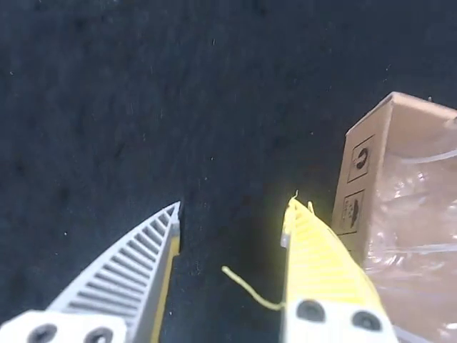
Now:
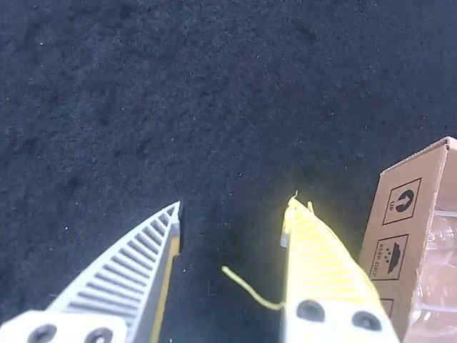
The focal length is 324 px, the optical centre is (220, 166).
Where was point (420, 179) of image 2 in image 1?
[373, 136]
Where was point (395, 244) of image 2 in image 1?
[355, 200]
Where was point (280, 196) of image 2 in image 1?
[252, 172]
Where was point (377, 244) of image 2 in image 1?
[344, 201]
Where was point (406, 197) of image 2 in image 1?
[363, 154]
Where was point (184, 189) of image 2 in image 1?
[162, 182]
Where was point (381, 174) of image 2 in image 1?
[346, 134]
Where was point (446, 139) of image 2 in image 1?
[391, 95]
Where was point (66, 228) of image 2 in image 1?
[65, 233]
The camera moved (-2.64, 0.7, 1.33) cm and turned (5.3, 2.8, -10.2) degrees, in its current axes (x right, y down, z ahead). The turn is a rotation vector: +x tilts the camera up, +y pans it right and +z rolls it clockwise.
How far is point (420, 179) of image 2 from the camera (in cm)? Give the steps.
Match in image 1: (373, 136)
Lens distortion: small
Without the rotation = (373, 136) rotated by (-5.3, -2.8, 10.2) degrees = (354, 192)
Parallax in x = 354 - 420 = -66 px
Pixels from centre = 354 - 220 = 134 px
Depth = (focal length * move right - pixels from centre * move ahead) / parallax = (324 * (-2.64) - 134 * 1.33) / (-66) = (-855.36 - 178.22) / (-66) = -1033.58 / (-66) = 15.7 cm
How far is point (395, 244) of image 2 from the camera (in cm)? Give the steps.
Match in image 1: (355, 200)
Lens distortion: small
Without the rotation = (355, 200) rotated by (-5.3, -2.8, 10.2) degrees = (328, 252)
Parallax in x = 328 - 395 = -67 px
Pixels from centre = 328 - 220 = 108 px
Depth = (focal length * move right - pixels from centre * move ahead) / parallax = (324 * (-2.64) - 108 * 1.33) / (-67) = (-855.36 - 143.64) / (-67) = -999 / (-67) = 14.9 cm
